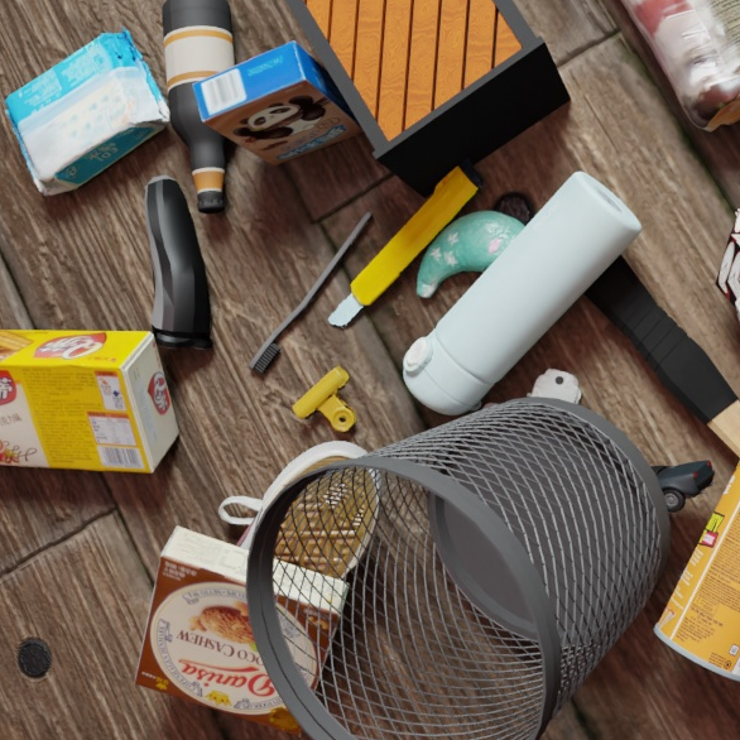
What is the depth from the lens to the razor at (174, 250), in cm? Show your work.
Edges: (174, 179), (182, 347)
Actual span across the line of sight ≈ 14.6 cm
Span in pixels = √((182 - 174)² + (347 - 179)²) = 168 px
Focal length ≈ 1160 px
Depth = focal length · actual span / span in pixels = 1160 · 14.6 / 168 = 100.8 cm
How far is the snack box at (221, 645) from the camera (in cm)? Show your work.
Edges: (151, 603), (322, 657)
Actual span across the line of sight ≈ 14.2 cm
Span in pixels = √((322 - 151)² + (657 - 603)²) = 179 px
Depth = focal length · actual span / span in pixels = 1160 · 14.2 / 179 = 92.0 cm
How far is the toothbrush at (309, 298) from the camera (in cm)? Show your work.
Edges: (372, 214), (253, 373)
Actual span across the line of sight ≈ 16.8 cm
Span in pixels = √((372 - 253)² + (373 - 214)²) = 199 px
Depth = focal length · actual span / span in pixels = 1160 · 16.8 / 199 = 97.9 cm
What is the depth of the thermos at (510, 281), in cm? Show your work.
Edges: (614, 194), (420, 403)
Actual span across the line of sight ≈ 21.5 cm
Span in pixels = √((614 - 420)² + (403 - 194)²) = 285 px
Depth = focal length · actual span / span in pixels = 1160 · 21.5 / 285 = 87.5 cm
